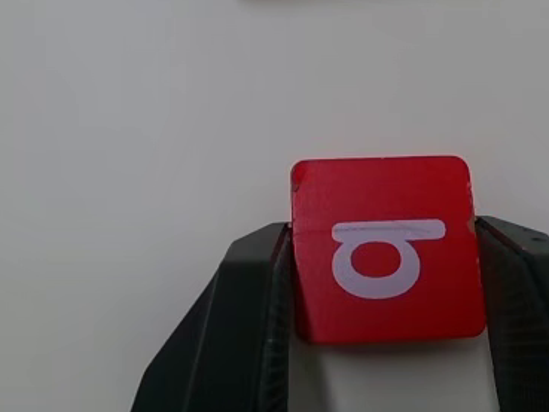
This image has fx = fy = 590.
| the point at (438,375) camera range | 10.5 cm |
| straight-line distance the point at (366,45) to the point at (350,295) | 5.8 cm |
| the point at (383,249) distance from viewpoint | 9.2 cm |
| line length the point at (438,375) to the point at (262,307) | 4.8 cm |
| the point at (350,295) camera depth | 9.0 cm |
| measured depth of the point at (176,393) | 6.5 cm |
